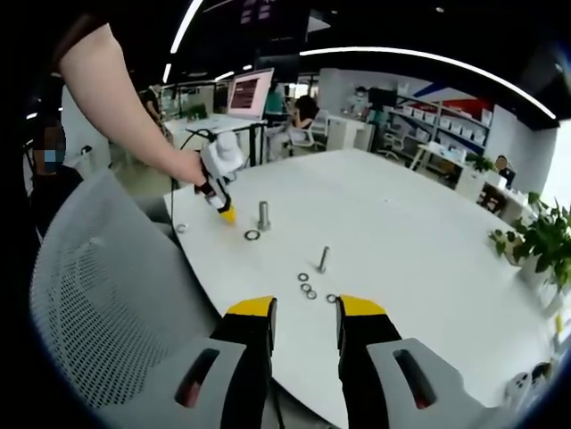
Given 19 cm, is the washer at pixel (x=252, y=235) nearer the camera than that? Reply YES or NO. Answer: NO
I want to know how far the threaded stud at pixel (x=263, y=216) is from the slim bolt at pixel (x=323, y=260). Round it. Answer: Straight line: 16 cm.
Q: distance between the surface at (x=144, y=176) and the washer at pixel (x=252, y=235)? Round it. Answer: Around 328 cm, point to point.
Is the slim bolt at pixel (x=323, y=260) further away from the camera than the threaded stud at pixel (x=263, y=216)? Reply YES or NO. Answer: NO
Pick the farther one: the surface at (x=219, y=82) or the surface at (x=442, y=138). Answer: The more distant is the surface at (x=219, y=82).
